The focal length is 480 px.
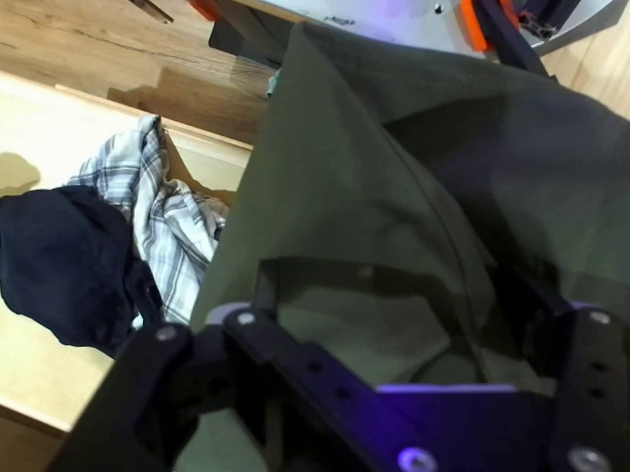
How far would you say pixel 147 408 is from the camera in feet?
0.288

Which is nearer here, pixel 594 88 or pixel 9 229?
pixel 594 88

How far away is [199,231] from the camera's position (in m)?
0.583

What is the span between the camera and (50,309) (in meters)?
0.628

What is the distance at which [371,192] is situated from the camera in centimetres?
15.6

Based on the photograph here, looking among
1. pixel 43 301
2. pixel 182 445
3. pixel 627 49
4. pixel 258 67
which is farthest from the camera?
pixel 258 67

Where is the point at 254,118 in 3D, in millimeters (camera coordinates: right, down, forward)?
(-136, -266, 1082)

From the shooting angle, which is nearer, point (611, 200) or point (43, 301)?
point (611, 200)

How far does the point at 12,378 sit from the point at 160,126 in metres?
0.460

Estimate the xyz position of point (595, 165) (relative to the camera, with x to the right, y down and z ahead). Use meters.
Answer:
(0.088, -0.022, 0.154)

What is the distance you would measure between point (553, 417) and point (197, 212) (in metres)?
0.544

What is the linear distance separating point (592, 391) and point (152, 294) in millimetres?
578

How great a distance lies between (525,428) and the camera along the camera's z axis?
0.286 ft

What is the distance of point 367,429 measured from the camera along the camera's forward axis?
7.5 cm

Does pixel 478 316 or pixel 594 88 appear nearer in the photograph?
pixel 478 316

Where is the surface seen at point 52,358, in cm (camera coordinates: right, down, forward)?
(-39.9, 18.6, 71.9)

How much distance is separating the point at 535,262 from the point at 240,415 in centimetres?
10.5

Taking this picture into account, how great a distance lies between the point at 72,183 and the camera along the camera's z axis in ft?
2.166

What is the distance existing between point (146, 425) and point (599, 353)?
9.0cm

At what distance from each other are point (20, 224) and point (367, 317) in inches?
24.74

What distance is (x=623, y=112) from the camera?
1.053 feet

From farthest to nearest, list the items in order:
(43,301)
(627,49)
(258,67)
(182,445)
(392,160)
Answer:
(258,67), (43,301), (627,49), (392,160), (182,445)

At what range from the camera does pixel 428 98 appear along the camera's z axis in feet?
0.534
